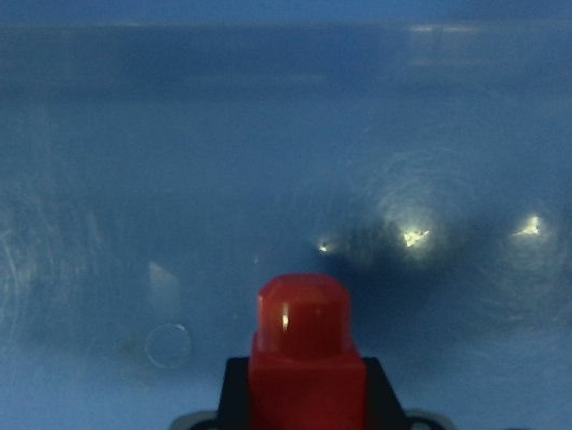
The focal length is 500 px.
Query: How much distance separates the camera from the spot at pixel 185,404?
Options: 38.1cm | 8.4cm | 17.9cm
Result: 17.9cm
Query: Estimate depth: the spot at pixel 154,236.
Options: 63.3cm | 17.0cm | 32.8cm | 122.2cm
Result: 17.0cm
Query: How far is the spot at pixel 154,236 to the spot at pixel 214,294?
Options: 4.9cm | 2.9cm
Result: 2.9cm
